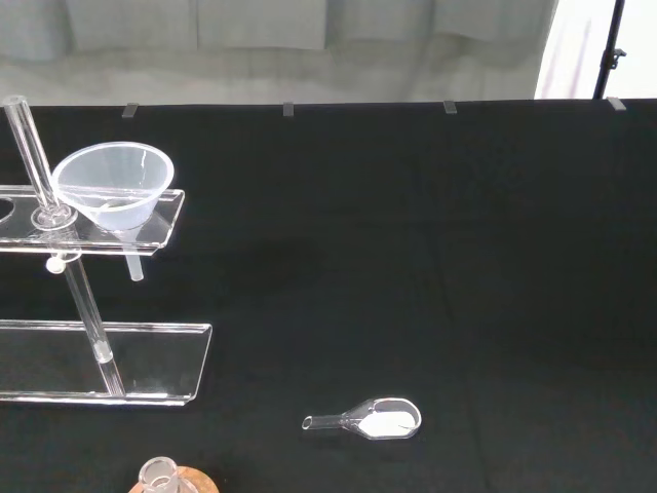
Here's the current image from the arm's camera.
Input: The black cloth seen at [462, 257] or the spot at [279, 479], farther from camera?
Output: The black cloth seen at [462, 257].
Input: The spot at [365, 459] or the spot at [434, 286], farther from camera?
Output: The spot at [434, 286].
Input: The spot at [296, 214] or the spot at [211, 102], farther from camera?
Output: The spot at [211, 102].
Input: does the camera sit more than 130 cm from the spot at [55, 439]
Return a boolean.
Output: False
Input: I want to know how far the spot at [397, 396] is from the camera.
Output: 60.5 cm.
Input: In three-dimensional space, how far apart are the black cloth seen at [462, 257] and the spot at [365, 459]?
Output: 30.5 cm.
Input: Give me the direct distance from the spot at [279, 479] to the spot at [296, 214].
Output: 37.9 cm.
